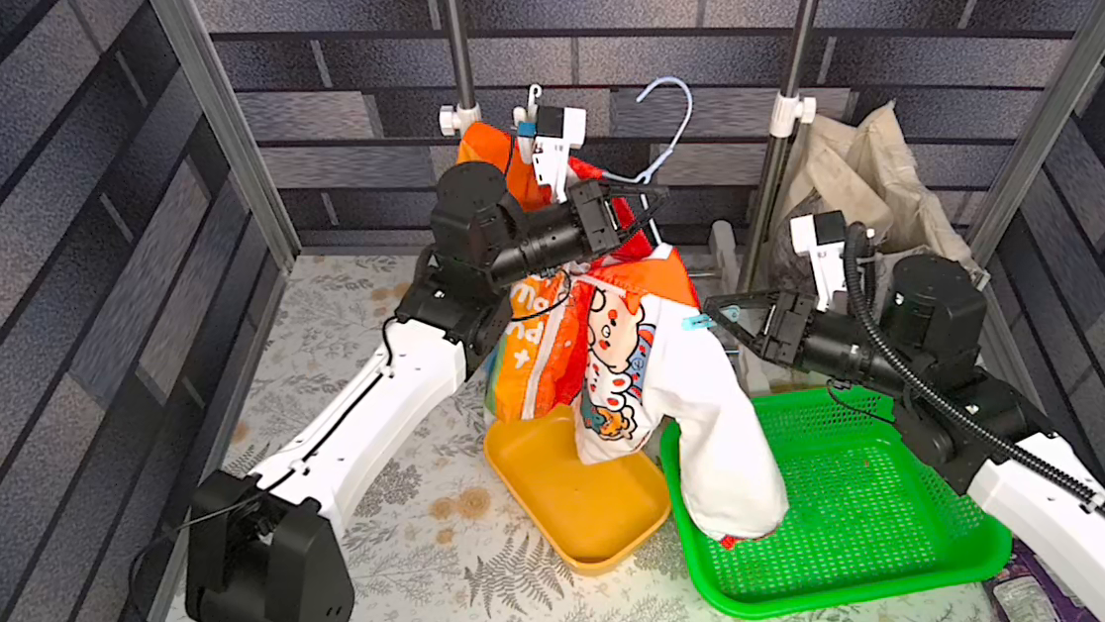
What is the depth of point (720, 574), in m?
0.884
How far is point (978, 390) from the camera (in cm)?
55.3
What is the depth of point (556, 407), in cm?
93.1
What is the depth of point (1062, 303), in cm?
104.6
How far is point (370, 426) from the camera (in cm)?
50.9
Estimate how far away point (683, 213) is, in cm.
123.1
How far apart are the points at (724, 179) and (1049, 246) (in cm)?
49.5
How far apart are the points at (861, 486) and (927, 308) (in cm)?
49.3
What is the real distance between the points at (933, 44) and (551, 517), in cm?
83.0
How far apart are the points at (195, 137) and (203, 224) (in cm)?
12.0
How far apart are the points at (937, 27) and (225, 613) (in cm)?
104.7
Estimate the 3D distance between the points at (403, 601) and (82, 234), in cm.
54.5
